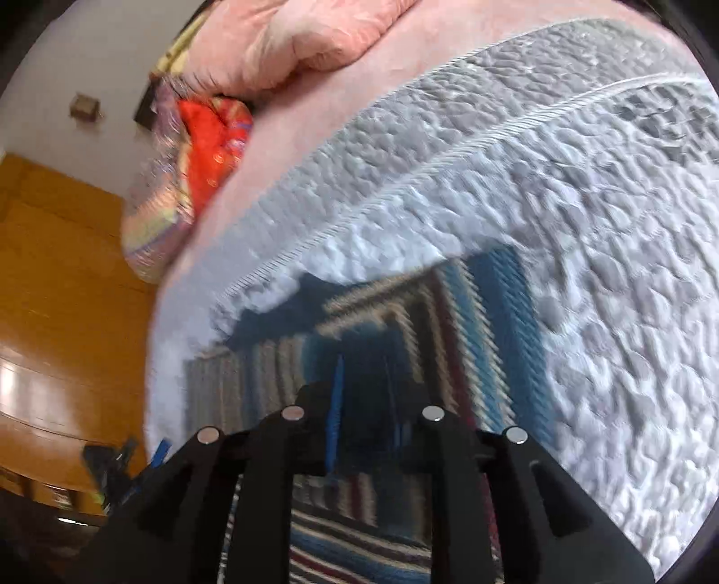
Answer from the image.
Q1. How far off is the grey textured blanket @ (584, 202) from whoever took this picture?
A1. 12.3 cm

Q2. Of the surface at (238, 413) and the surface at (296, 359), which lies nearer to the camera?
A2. the surface at (296, 359)

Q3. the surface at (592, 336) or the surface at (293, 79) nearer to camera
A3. the surface at (592, 336)

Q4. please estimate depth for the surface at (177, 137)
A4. 52.0 cm

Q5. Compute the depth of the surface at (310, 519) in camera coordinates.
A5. 18.1 cm

